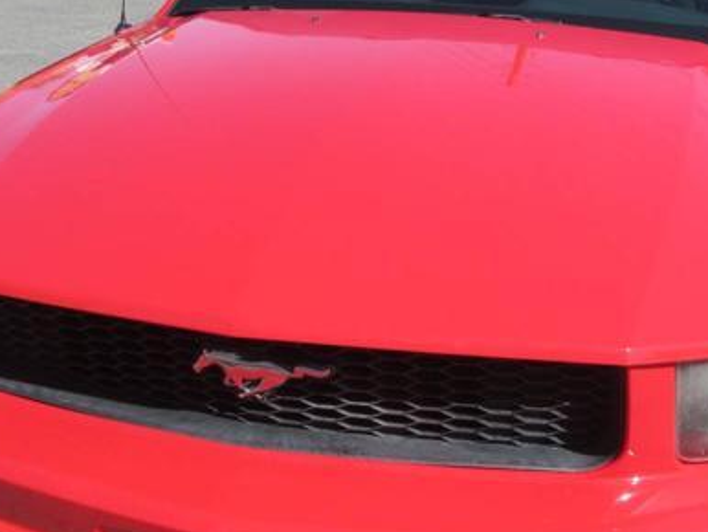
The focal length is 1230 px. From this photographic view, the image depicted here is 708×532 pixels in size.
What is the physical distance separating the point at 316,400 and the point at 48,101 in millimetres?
1117

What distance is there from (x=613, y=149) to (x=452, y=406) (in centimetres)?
70

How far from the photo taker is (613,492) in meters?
1.88

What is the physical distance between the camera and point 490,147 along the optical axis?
2.37 m

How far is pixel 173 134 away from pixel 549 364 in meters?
0.94

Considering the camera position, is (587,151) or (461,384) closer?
(461,384)

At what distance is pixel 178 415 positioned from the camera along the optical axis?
205 centimetres

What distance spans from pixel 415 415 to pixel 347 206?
0.40 meters

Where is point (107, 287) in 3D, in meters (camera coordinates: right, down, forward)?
(-0.40, 0.03, 2.01)

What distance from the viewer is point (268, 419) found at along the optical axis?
2.02 meters

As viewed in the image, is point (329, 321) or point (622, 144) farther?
point (622, 144)

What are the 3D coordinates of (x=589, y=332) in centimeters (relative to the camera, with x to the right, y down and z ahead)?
(36, 10, 188)

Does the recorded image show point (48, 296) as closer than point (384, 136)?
Yes

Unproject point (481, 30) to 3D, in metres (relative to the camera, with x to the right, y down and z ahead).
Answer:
(0.33, -0.61, 3.15)

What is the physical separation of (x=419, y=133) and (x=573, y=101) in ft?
1.32

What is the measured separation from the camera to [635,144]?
241cm

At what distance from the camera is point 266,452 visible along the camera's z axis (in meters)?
1.96

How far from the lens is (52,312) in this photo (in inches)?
83.8

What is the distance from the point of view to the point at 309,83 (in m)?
2.70

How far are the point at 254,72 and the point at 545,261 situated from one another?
41.3 inches

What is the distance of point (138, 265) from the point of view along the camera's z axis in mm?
2038
